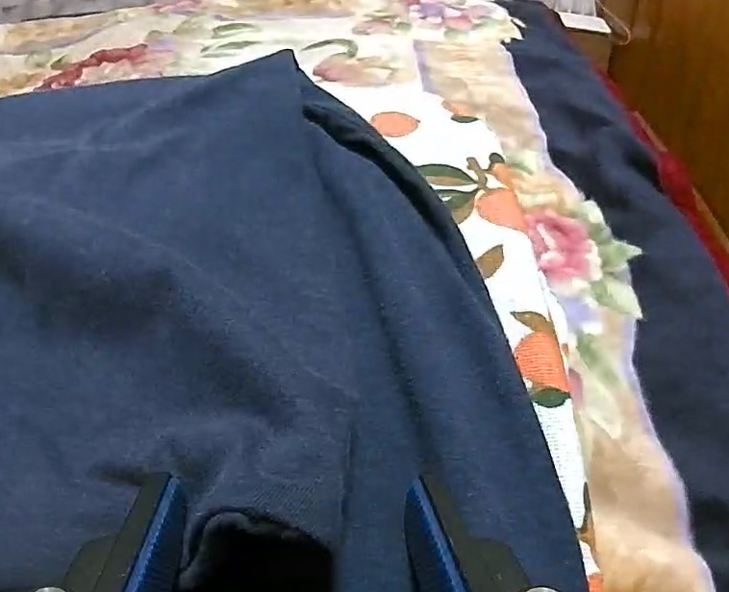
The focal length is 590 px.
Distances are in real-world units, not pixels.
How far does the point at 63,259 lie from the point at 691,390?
1.737ft

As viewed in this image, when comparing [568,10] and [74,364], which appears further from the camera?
[568,10]

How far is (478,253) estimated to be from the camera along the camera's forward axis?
0.773 ft

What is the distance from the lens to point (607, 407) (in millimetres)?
480

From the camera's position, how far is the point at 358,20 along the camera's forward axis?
1154mm

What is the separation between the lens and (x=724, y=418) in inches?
18.97

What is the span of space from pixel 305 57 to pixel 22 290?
95.1cm

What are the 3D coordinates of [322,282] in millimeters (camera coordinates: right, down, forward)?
(-13, -4, 185)

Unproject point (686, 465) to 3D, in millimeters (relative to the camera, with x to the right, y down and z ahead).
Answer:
(274, 135, 444)

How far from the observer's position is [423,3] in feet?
4.037

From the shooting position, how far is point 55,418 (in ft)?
0.482

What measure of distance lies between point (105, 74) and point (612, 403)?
992mm

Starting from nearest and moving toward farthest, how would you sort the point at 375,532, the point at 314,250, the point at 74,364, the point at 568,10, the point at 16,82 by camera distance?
the point at 375,532 → the point at 74,364 → the point at 314,250 → the point at 16,82 → the point at 568,10

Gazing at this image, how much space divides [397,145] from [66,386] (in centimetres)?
19.1

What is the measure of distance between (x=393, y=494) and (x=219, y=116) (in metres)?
0.181

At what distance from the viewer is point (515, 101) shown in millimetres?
924

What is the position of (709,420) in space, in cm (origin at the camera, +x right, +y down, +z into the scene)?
(31.8, 10.5, 48.0)

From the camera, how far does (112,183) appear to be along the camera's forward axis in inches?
8.43

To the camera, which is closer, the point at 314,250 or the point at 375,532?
the point at 375,532

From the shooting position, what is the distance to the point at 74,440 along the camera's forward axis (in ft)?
0.466

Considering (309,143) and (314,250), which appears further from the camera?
(309,143)

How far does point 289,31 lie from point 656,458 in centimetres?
100.6

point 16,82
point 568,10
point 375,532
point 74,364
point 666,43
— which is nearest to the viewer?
point 375,532
